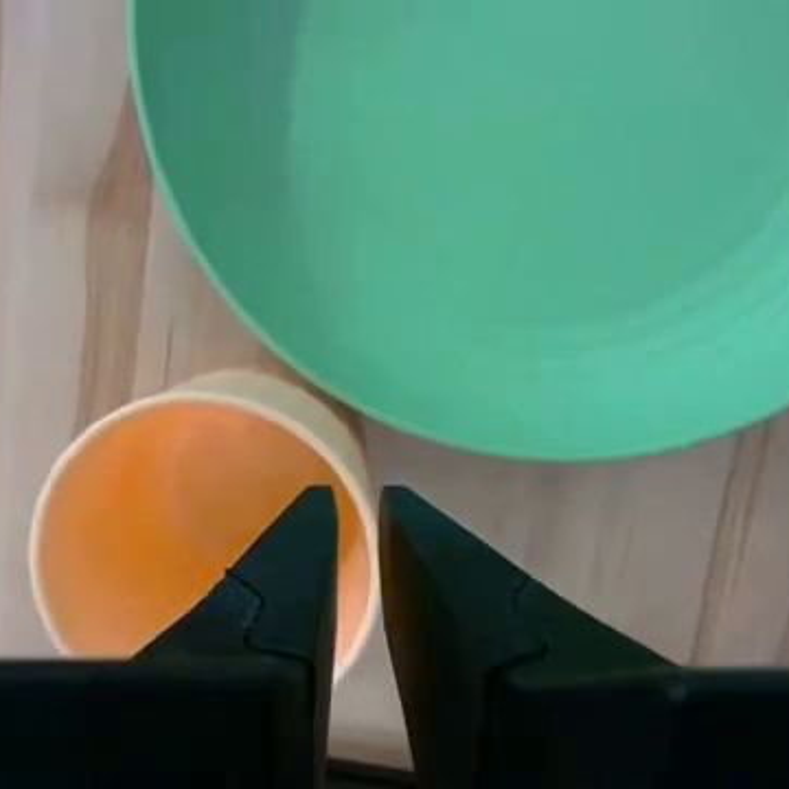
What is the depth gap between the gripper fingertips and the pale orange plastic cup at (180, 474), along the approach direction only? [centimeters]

11.1 cm

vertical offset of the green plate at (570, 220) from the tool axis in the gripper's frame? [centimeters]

up 3.2 cm

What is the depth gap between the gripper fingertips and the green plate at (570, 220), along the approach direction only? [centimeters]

14.0 cm

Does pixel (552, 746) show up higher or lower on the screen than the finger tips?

lower

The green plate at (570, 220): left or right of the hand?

right

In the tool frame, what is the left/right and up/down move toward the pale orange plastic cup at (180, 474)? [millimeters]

left 49 mm; down 46 mm

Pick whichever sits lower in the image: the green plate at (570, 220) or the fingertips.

the fingertips

